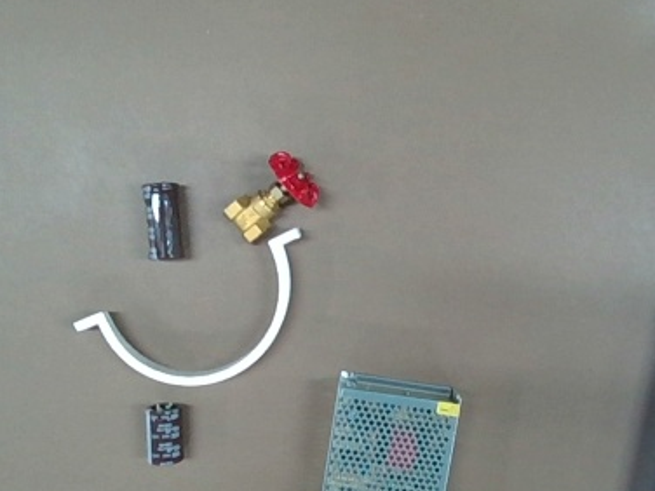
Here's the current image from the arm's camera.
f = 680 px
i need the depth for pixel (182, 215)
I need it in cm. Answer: ~57.3 centimeters
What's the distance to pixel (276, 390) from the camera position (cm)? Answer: ~57.7 centimeters
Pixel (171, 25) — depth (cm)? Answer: ~57.0 centimeters
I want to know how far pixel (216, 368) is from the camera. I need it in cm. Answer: ~57.6 centimeters
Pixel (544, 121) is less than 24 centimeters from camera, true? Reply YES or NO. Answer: NO
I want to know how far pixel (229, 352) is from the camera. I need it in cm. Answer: ~57.6 centimeters
